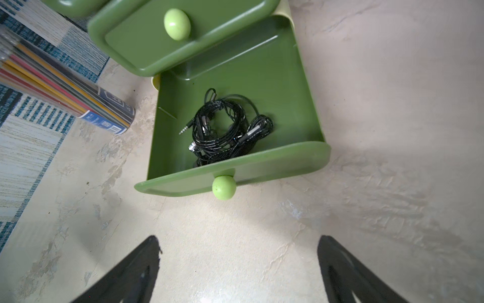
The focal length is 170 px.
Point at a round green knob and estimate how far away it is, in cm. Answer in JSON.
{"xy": [177, 25], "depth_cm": 16.6}
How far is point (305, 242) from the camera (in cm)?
16.0
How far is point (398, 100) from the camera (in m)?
0.17
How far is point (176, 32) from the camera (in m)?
0.17
